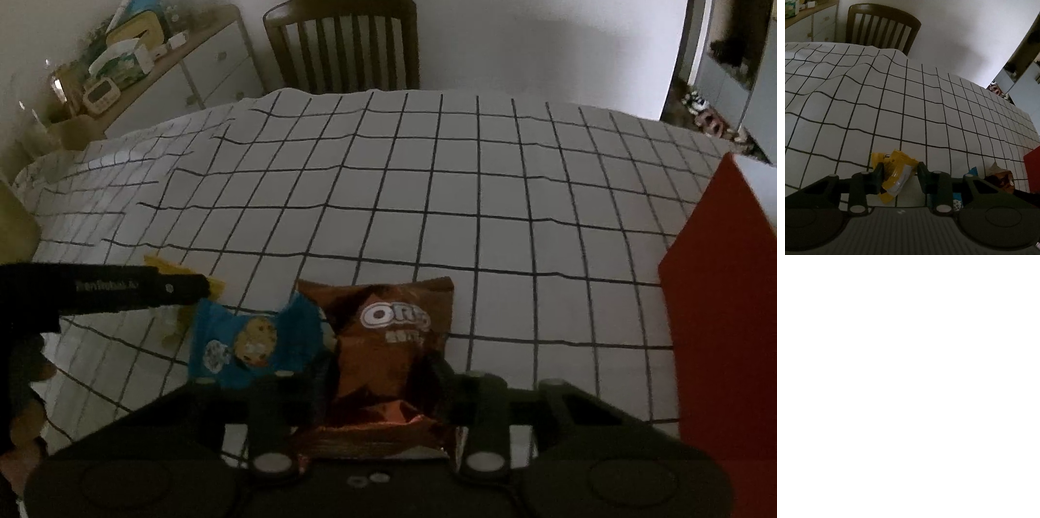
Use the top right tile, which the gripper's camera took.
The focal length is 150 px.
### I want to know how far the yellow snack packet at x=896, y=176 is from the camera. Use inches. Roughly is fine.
About 5in

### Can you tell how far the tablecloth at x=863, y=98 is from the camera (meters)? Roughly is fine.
About 0.22m

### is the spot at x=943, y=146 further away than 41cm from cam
Nope

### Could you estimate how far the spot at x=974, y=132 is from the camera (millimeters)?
About 268mm

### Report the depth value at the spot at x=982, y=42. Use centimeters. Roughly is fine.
About 82cm

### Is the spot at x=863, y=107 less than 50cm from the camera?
Yep

